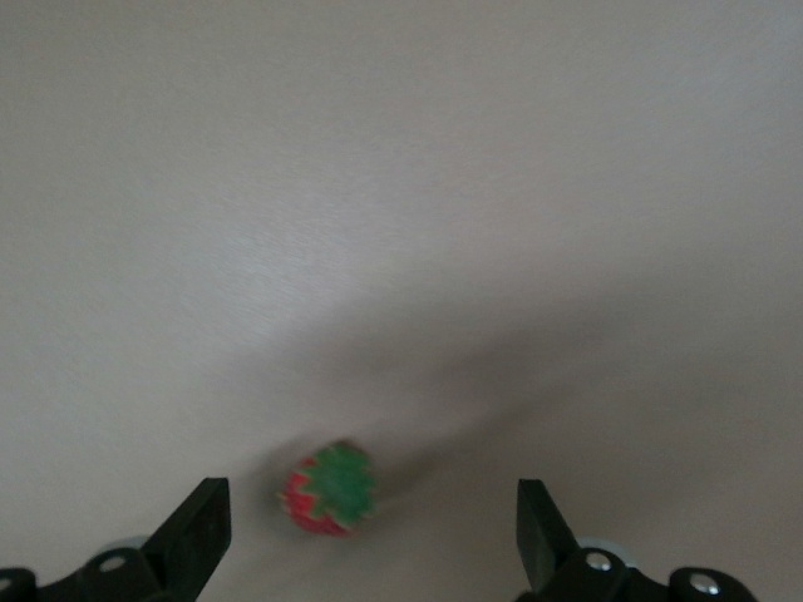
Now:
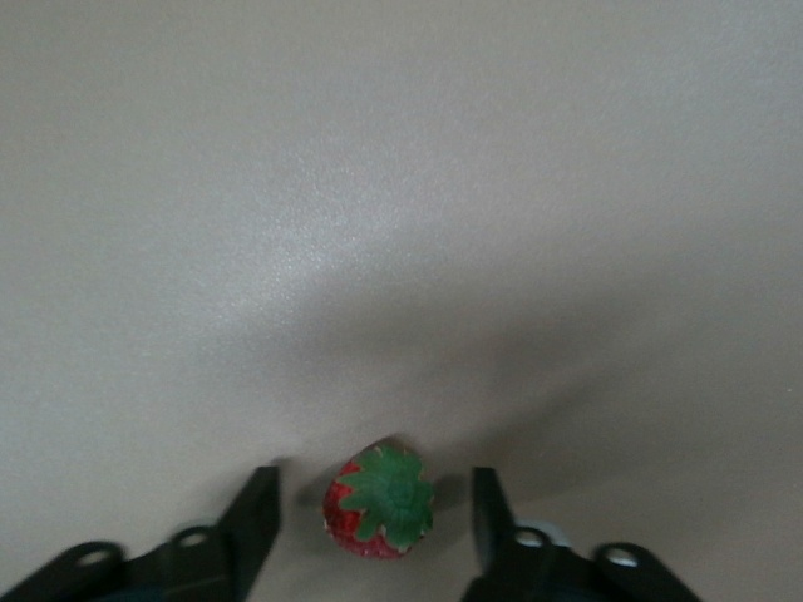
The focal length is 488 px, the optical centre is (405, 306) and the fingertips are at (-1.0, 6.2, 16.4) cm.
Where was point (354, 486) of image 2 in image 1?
[310, 476]
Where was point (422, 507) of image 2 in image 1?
[363, 495]
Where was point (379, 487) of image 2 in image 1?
[330, 477]
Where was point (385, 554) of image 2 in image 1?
[335, 532]
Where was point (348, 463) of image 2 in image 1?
[307, 458]
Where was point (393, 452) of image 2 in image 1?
[345, 451]
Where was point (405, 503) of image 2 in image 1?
[350, 491]
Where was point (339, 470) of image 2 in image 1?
[299, 463]
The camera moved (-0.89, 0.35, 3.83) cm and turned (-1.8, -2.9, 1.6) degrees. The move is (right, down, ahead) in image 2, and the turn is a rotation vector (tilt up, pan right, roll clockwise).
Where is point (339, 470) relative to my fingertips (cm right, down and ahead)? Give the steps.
Same point in image 1: (299, 463)
Lens distortion: small
Corrected for the turn = (299, 463) rotated by (1.8, 2.9, -1.6) degrees = (330, 447)
Disparity in y = 447 − 470 = -23 px
Pixels from centre = 447 − 306 = 141 px
Depth = (focal length × move down − pixels from centre × move ahead) / disparity = (488 × 0.35 − 141 × 3.83) / (-23) = (170.8 − 540.03) / (-23) = -369.23 / (-23) = 16.1 cm
Right of the camera = (x − centre x) × depth / focal length = (339 − 405) × 16.1 / 488 = -2.2 cm
Down from the camera = (y − centre y) × depth / focal length = (470 − 306) × 16.1 / 488 = 5.4 cm
From the fingertips = (right, down, depth) − fingertips = (-2.2, 5.4, 16.1) − (-1.0, 6.2, 16.4) = (-1.2, -0.8, -0.3) cm
Would the fingertips close on that exact spot? yes
